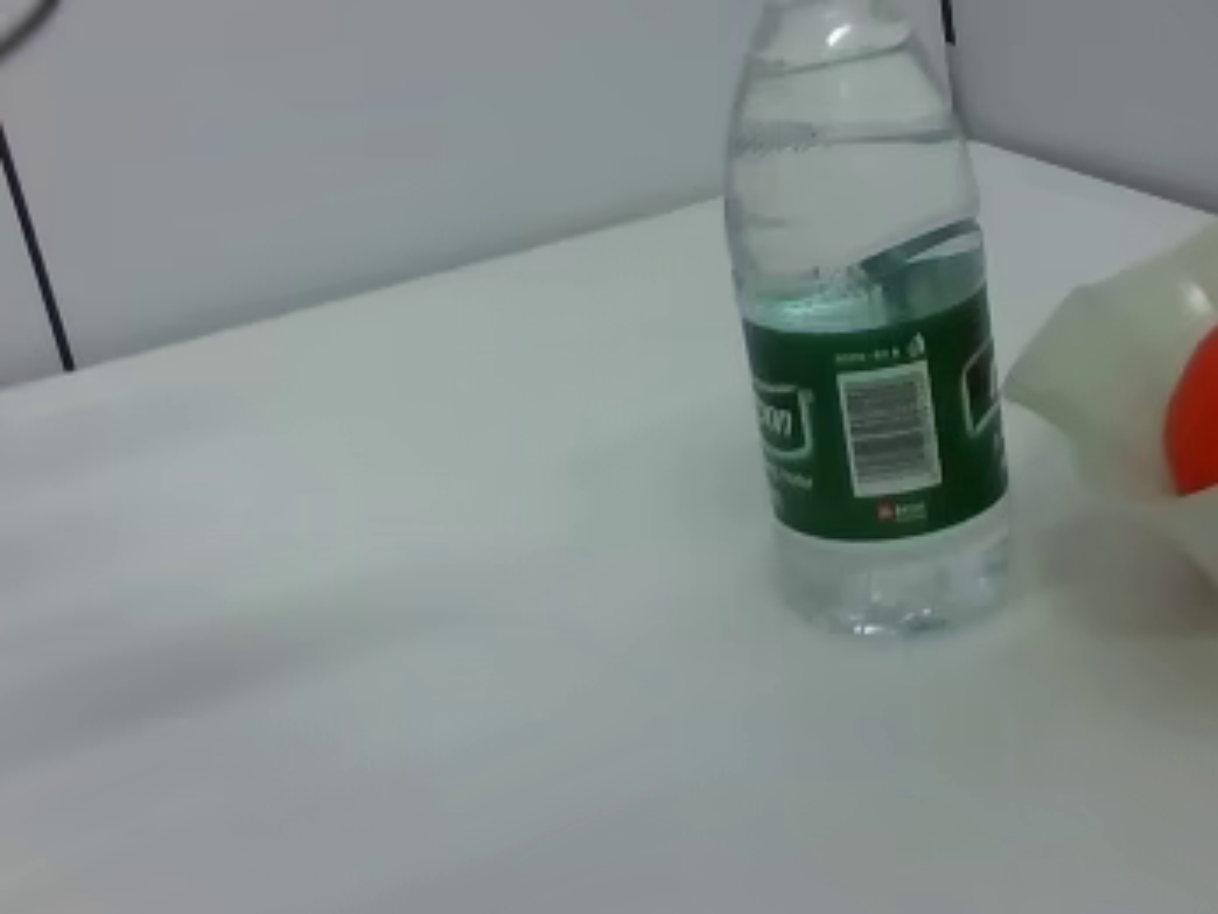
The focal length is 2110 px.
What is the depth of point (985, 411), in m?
0.51
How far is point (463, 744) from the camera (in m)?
0.51
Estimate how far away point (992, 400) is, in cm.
50.9
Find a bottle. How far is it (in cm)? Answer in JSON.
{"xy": [866, 281], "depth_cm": 48.3}
